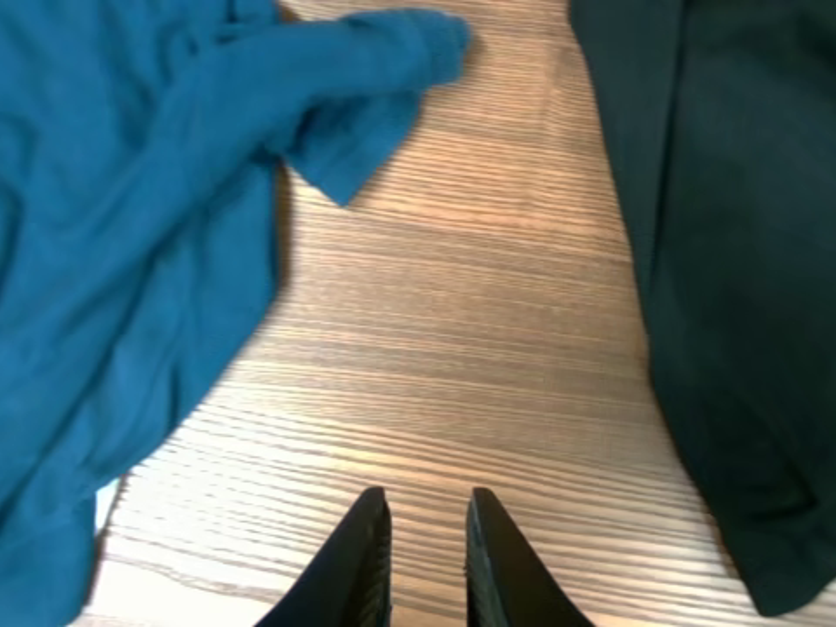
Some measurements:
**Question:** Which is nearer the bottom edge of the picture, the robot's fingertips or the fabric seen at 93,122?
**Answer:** the robot's fingertips

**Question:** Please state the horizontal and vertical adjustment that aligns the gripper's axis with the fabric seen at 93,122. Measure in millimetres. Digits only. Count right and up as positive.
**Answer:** -168, 35

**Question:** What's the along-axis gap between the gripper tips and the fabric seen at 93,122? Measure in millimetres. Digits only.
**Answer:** 220

